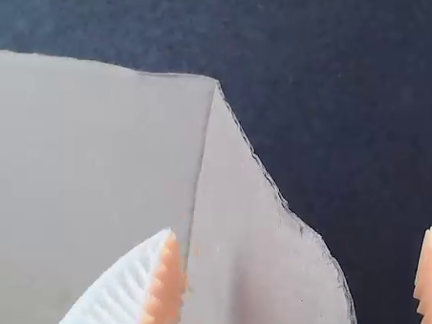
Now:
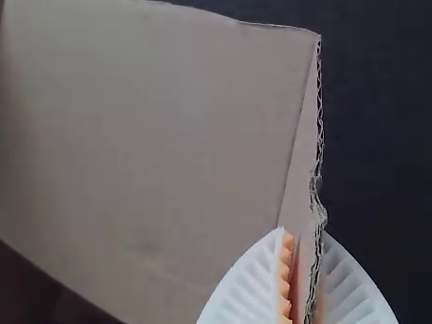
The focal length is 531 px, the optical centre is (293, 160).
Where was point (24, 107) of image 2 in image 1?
out of view
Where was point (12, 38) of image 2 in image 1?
out of view
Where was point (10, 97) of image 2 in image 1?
out of view
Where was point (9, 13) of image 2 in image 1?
out of view
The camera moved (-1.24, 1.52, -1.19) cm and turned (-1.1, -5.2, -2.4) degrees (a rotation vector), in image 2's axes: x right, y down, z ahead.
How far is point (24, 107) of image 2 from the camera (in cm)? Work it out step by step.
In image 1: out of view, so can't triangulate
Estimated depth: about 21.5 cm
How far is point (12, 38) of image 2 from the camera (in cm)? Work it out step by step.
In image 1: out of view, so can't triangulate
Estimated depth: about 21.6 cm
